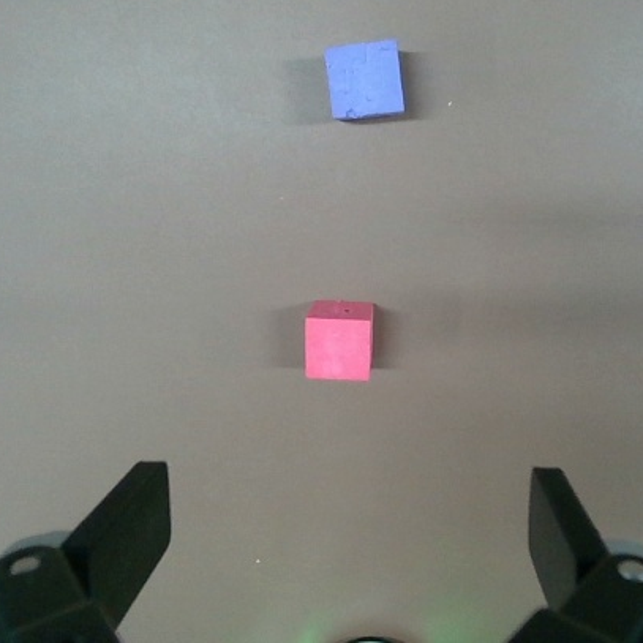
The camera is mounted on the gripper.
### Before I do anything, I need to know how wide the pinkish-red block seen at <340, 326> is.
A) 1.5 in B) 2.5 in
B

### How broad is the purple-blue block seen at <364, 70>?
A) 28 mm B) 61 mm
B

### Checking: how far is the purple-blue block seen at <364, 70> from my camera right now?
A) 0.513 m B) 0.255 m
A

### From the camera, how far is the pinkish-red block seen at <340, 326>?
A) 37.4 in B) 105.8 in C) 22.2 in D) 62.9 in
C

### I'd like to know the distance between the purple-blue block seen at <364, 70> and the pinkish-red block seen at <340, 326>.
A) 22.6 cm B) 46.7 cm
A

